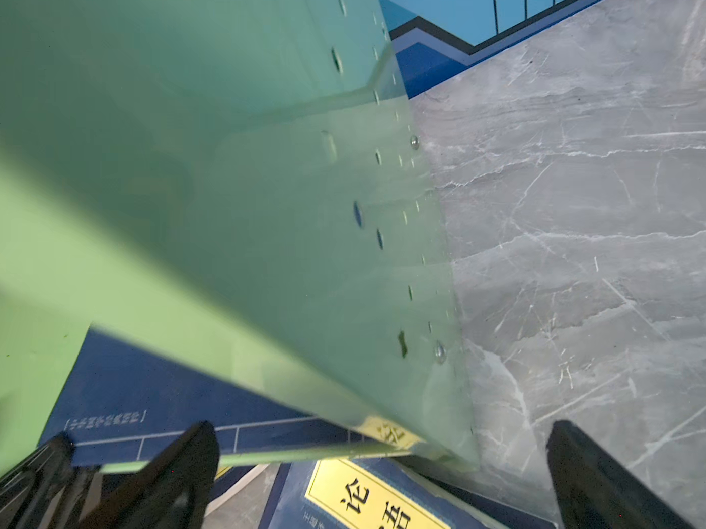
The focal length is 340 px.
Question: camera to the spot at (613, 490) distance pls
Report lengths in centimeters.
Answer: Looks like 6.7 centimeters.

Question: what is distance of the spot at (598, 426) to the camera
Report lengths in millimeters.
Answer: It's 202 millimeters away.

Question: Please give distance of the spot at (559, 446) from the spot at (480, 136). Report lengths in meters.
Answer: Around 0.330 meters.

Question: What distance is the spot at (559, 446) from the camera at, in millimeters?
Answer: It's roughly 87 millimeters from the lens.

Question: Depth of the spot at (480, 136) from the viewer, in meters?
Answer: Approximately 0.353 meters.

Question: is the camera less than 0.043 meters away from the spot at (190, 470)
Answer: nope

